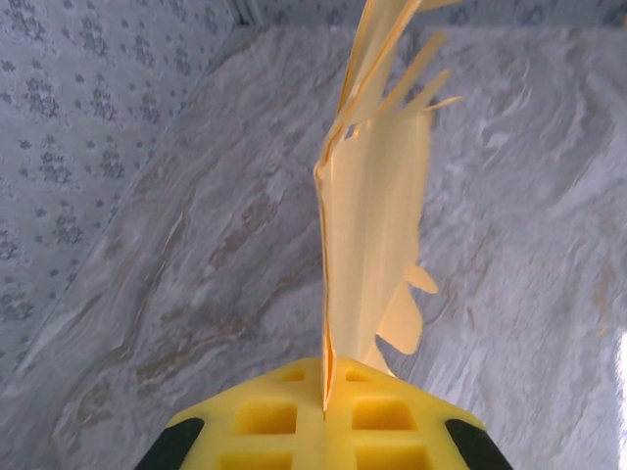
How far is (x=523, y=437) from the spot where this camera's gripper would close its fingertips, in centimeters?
33.0

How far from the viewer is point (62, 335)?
0.491 metres

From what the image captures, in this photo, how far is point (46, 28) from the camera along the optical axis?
18.25 inches

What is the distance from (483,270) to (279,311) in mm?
229

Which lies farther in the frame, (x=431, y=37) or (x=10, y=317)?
(x=431, y=37)

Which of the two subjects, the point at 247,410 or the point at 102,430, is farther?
the point at 102,430

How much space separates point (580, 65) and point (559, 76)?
0.112 ft

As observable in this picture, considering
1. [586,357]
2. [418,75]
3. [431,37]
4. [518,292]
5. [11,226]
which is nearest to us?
[586,357]

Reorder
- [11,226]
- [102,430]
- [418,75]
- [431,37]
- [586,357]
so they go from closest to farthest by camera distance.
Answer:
1. [586,357]
2. [102,430]
3. [11,226]
4. [418,75]
5. [431,37]

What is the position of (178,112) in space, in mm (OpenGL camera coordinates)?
(-243, 215, -666)

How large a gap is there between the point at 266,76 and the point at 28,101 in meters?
0.344

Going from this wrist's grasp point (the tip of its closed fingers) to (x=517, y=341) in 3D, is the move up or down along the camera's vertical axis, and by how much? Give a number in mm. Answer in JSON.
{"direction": "down", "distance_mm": 67}

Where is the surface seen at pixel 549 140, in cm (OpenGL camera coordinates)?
(28.5, 11.7, -47.0)

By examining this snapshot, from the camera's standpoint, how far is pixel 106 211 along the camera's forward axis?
584mm

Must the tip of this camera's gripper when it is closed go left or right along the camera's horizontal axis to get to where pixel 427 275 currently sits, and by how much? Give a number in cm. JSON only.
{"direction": "right", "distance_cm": 11.9}

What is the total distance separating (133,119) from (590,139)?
0.638 meters

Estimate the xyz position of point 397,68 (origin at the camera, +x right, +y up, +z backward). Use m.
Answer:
(0.122, 0.260, -0.592)

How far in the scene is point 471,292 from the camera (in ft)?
1.321

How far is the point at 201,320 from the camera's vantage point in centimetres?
45.7

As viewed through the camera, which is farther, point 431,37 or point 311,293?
point 431,37

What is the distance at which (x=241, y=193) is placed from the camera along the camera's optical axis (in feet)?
1.771

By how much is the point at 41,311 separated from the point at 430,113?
601mm

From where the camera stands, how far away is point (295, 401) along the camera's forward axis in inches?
2.72

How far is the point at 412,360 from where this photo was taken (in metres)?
0.383

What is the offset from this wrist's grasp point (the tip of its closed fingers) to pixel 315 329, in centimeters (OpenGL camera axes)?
(-0.4, -6.8, -32.9)

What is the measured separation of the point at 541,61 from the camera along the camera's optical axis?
1.754ft

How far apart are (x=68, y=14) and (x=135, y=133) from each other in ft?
0.575
